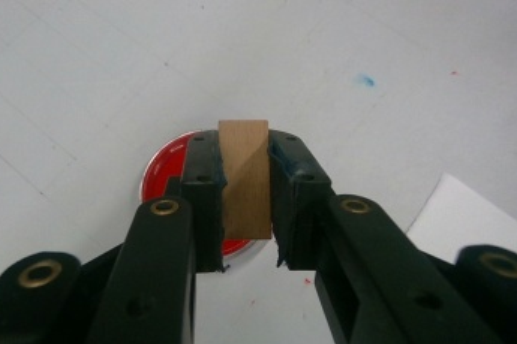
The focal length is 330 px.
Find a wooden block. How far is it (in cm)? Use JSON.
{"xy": [246, 178], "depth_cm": 10.1}
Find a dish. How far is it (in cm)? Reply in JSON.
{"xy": [162, 168], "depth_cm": 19.4}
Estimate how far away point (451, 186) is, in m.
0.200
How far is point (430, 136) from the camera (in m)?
0.209
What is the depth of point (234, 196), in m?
0.101
